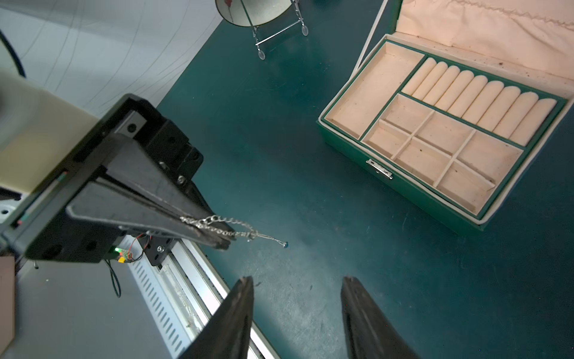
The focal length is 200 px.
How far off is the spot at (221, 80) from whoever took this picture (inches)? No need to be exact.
21 in from the camera.

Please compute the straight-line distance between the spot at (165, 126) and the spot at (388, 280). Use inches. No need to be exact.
I'd say 12 in.

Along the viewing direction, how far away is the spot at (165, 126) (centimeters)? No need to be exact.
I'd say 13 cm.

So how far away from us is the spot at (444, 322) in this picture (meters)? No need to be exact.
I'd estimate 0.23 m.

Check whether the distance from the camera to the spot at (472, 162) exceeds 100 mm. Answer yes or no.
yes

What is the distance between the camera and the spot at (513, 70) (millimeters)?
About 242 mm from the camera.

